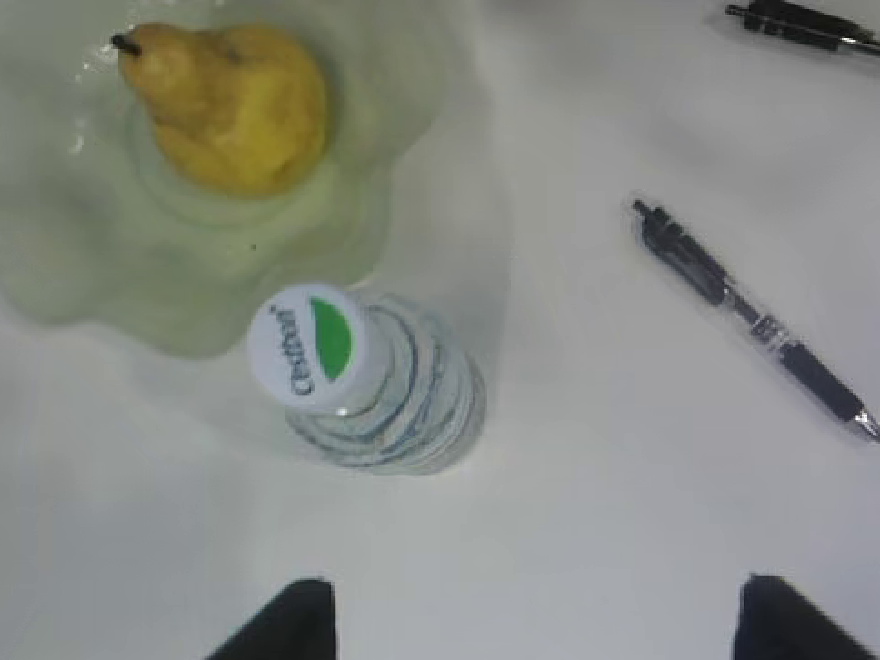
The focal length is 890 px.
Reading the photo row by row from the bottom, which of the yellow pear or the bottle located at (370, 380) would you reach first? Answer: the bottle
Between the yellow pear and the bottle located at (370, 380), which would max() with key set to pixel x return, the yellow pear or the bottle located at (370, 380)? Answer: the bottle
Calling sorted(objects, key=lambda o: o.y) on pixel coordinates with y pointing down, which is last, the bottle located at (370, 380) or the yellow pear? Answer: the bottle
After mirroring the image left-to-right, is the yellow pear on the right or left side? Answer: right
